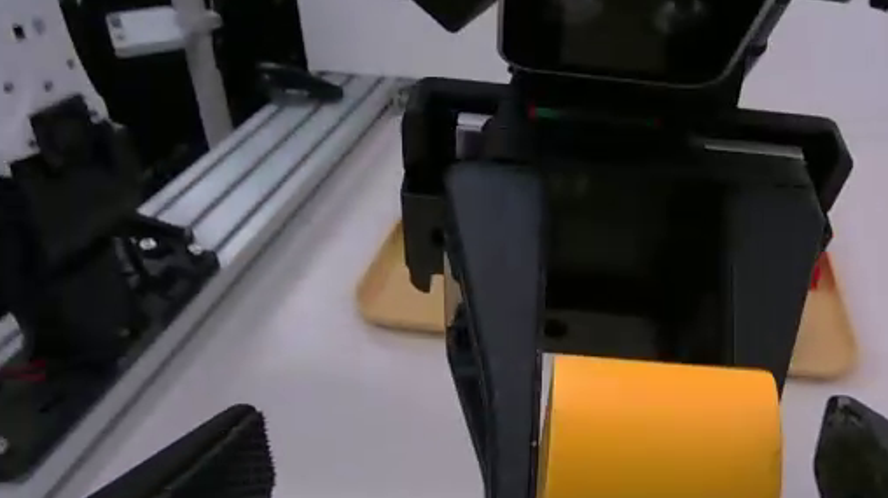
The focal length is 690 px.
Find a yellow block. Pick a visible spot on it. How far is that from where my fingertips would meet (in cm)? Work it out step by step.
Where the fingertips would meet: pixel (541, 441), depth ~ 9.5 cm
Yellow block: pixel (661, 453), depth ~ 9.0 cm
Ahead = object depth - fingertip depth = 9.0 - 9.5 = -0.5 cm
Right of the fingertips ~ 1.6 cm
Down from the fingertips ~ 0.0 cm
Straight-line distance = sqrt(ahead**2 + right**2 + down**2) = sqrt((-0.5)**2 + 1.6**2 + 0.0**2) = 1.7 cm
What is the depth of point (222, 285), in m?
0.531
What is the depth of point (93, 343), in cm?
41.7
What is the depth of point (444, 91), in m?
0.154
